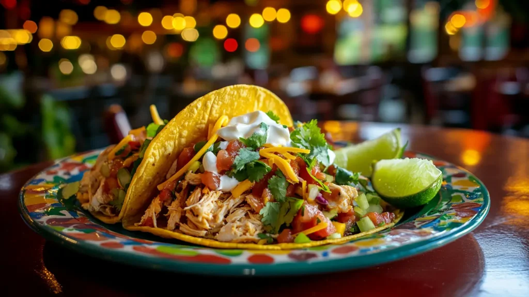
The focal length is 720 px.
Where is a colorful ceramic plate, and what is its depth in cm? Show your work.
Position in the image: (190, 258)
Edges: (28, 223), (476, 226)
Size in the image = sqrt((476 - 28)**2 + (226 - 223)**2) = 448 px
Actual size ~ 22.0 cm
Distance = focal length * actual size / size in the image = 720 * 22.0 / 448 = 35.4 cm
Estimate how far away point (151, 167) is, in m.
0.413
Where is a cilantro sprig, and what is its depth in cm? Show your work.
Position in the image: (311, 142)
Edges: (299, 124), (328, 165)
Size in the image = sqrt((328 - 299)**2 + (165 - 124)**2) = 50 px
Actual size ~ 3.0 cm
Distance = focal length * actual size / size in the image = 720 * 3.0 / 50 = 43.2 cm
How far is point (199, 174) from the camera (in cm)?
40.4
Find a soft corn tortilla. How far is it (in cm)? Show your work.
Position in the image: (194, 131)
Edges: (137, 169), (401, 211)
Size in the image = sqrt((401 - 137)**2 + (211 - 169)**2) = 267 px
Actual size ~ 15.9 cm
Distance = focal length * actual size / size in the image = 720 * 15.9 / 267 = 42.9 cm
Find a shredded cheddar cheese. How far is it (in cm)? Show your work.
Position in the image: (200, 152)
Edges: (160, 190), (227, 117)
Size in the image = sqrt((227 - 160)**2 + (190 - 117)**2) = 99 px
Actual size ~ 5.7 cm
Distance = focal length * actual size / size in the image = 720 * 5.7 / 99 = 41.5 cm
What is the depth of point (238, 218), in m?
0.390
